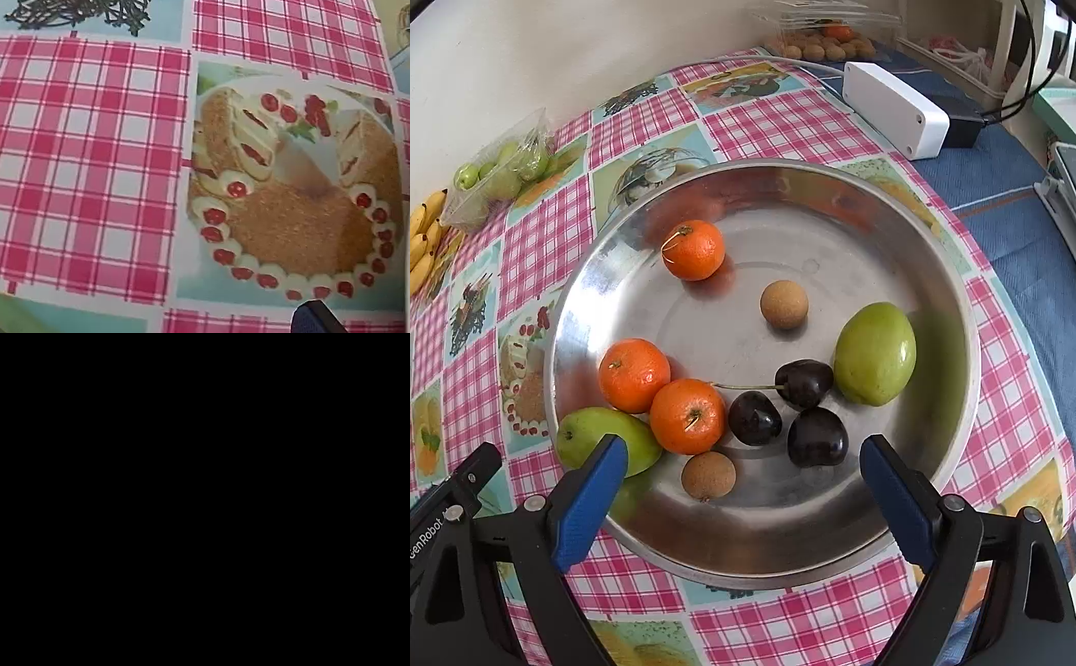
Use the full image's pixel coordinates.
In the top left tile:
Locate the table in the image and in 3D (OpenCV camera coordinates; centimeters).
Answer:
(54, 132), at (-6.8, -1.6, 16.9)

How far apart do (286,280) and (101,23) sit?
0.521 ft

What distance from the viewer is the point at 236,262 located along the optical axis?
0.529 feet

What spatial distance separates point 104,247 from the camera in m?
0.153

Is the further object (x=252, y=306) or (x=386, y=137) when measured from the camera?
(x=386, y=137)

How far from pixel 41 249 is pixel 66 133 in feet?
0.178

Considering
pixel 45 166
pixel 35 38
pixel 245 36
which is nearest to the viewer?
pixel 45 166

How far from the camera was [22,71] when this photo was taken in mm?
178

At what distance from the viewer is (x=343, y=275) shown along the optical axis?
168mm

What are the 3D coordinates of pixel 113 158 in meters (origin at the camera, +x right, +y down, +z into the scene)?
(-0.040, -0.004, 0.170)

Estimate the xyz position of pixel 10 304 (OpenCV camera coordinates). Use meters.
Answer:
(-0.076, 0.056, 0.136)

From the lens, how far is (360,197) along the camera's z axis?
18.6 cm

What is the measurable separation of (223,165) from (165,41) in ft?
0.242

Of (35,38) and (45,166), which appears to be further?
(35,38)

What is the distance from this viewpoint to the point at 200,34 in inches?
8.10

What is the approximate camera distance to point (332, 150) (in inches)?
7.58

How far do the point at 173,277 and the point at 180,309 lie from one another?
0.044 ft

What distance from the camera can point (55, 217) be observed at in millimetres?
154
